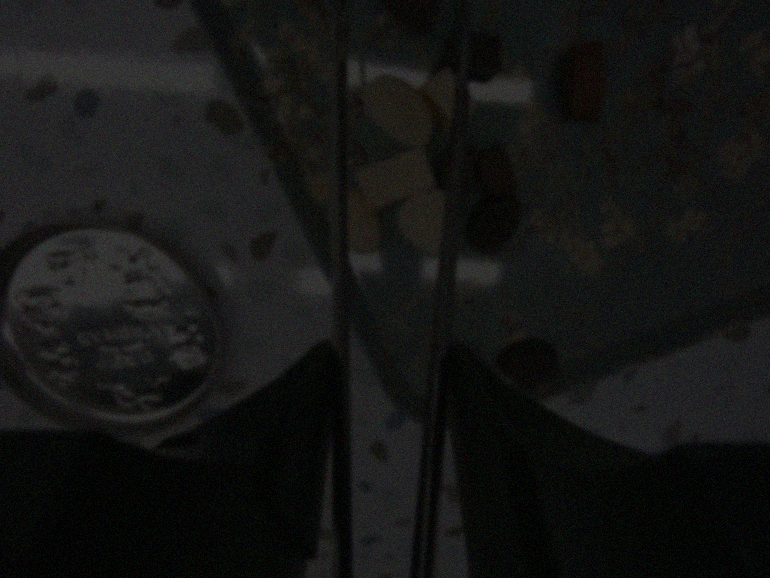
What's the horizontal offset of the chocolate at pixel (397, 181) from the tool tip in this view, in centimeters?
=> right 0.3 cm
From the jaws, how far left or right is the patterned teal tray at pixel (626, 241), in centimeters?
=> right 13.4 cm
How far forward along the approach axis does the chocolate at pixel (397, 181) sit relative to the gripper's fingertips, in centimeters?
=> 11.6 cm
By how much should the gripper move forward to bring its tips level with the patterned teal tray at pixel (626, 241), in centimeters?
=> 11.6 cm
